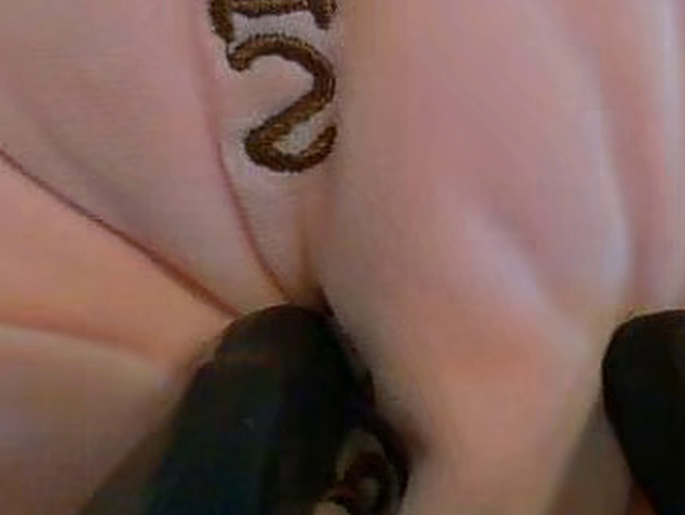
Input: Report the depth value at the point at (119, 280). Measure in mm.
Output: 99 mm
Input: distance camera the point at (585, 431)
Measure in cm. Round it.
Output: 9 cm
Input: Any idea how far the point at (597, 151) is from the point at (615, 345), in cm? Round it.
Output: 2 cm
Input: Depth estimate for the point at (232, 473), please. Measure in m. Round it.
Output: 0.06 m
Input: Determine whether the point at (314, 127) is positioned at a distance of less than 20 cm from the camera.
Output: yep
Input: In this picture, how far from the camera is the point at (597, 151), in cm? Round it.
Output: 9 cm
